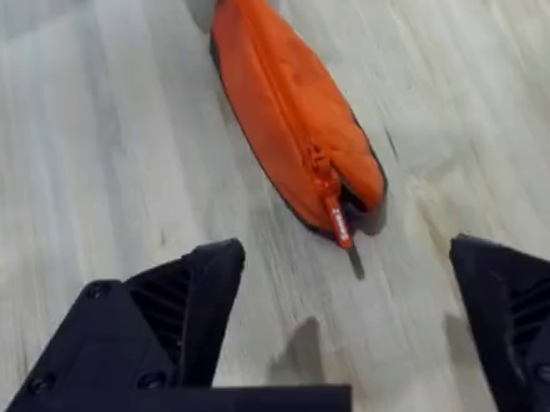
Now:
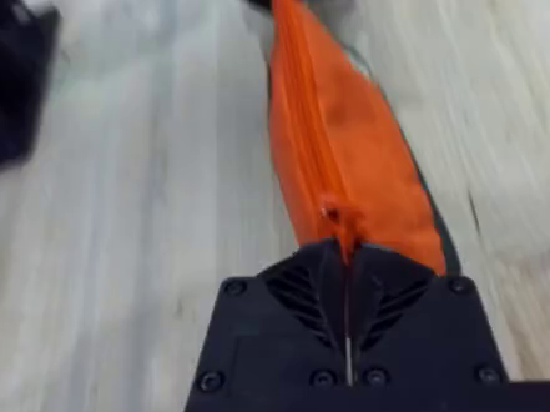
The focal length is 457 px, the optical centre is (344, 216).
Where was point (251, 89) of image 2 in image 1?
[187, 47]
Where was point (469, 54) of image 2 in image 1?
[373, 20]
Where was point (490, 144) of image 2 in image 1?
[397, 91]
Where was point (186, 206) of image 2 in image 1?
[147, 154]
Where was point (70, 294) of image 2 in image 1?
[44, 242]
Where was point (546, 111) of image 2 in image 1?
[433, 66]
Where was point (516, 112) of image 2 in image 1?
[413, 67]
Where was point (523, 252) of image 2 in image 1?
[426, 167]
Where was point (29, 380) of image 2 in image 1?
[22, 320]
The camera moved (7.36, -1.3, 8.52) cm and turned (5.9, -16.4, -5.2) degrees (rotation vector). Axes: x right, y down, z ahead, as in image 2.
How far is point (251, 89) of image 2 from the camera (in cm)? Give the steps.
In image 1: (187, 47)
Lens distortion: small
With the camera's turn undone = (187, 47) rotated by (-5.9, 16.4, 5.2) degrees = (339, 99)
Shift in x = 339 - 251 = 88 px
Pixels from centre = 339 - 344 = -5 px
Depth = (focal length × move right - pixels from centre × move ahead) / shift = (457 × 7.36 - (-5) × 8.52) / 88 = (3363.52 - (-42.6)) / 88 = 3406.12 / 88 = 38.7 cm
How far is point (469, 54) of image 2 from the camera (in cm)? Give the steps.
In image 1: (373, 20)
Lens distortion: small
With the camera's turn undone = (373, 20) rotated by (-5.9, 16.4, 5.2) degrees = (523, 72)
Shift in x = 523 - 469 = 54 px
Pixels from centre = 523 - 344 = 179 px
Depth = (focal length × move right - pixels from centre × move ahead) / shift = (457 × 7.36 - 179 × 8.52) / 54 = (3363.52 - 1525.08) / 54 = 1838.44 / 54 = 34.0 cm
